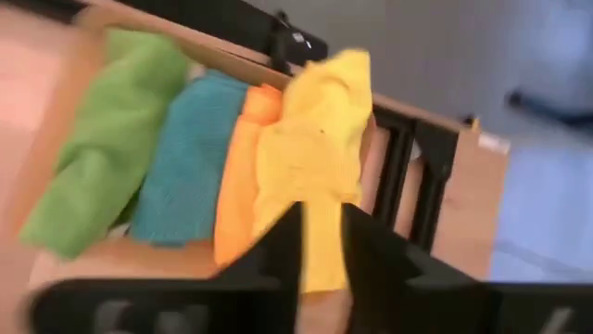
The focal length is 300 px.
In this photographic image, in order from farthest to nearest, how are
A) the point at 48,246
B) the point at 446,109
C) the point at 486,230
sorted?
the point at 446,109 > the point at 486,230 > the point at 48,246

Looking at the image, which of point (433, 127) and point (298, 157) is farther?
point (433, 127)

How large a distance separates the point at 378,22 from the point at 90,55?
129.7 cm

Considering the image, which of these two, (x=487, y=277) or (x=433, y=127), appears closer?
(x=433, y=127)

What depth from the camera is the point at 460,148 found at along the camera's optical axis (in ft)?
1.231

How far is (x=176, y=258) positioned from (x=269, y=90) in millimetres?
184

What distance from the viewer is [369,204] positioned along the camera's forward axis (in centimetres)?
33.9

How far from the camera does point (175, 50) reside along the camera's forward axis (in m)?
0.242

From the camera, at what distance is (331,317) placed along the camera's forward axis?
33.5 cm

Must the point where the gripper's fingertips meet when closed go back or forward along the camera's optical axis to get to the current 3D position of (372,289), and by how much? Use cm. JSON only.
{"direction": "back", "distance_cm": 3.6}

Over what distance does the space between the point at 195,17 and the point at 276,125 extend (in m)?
0.147

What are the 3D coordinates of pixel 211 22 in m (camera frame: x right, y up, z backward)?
(-0.085, 0.143, -0.298)

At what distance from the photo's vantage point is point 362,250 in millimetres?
77

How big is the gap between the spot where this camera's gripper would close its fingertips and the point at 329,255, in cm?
14.1

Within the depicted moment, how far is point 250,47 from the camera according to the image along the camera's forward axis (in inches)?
11.46

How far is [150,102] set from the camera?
24.4 cm

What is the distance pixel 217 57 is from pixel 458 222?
0.332m

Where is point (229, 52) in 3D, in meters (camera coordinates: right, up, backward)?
(-0.059, 0.100, -0.261)

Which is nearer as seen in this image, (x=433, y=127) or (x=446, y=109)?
(x=433, y=127)

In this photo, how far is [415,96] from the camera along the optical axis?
136.6 cm

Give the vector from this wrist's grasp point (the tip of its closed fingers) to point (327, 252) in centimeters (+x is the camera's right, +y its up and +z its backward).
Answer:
(1.3, -4.9, -13.1)

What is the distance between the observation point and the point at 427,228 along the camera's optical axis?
0.345m

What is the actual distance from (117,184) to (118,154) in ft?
0.076

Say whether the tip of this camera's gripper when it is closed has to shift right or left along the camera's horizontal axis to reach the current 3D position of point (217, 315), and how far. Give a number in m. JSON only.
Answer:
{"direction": "left", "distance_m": 0.020}

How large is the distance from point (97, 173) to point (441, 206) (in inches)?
13.39

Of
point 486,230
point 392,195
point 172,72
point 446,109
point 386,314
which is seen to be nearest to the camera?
point 386,314

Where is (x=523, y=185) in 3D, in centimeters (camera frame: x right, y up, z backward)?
(114.4, -8.7, -152.4)
